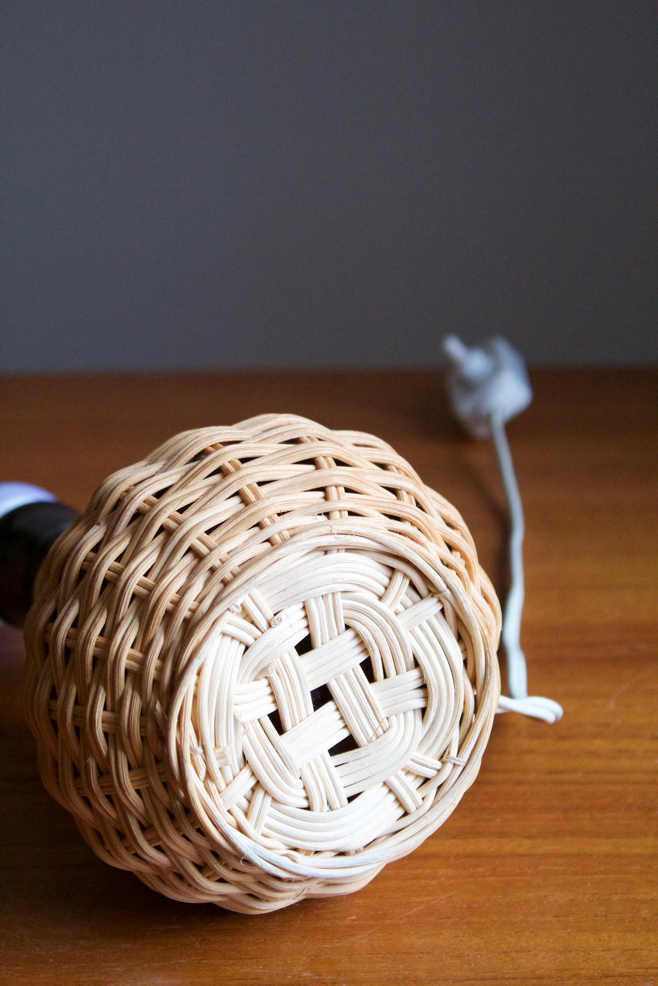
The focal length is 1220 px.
Q: How wide is the wicker lamp shade at pixel (261, 664), so I know how far to open the claw? Roughly is fine.
A: 7 inches
Q: At what distance from the camera does the wicker lamp shade at pixel (261, 664) appear? Roughly is fine.
A: 16 inches
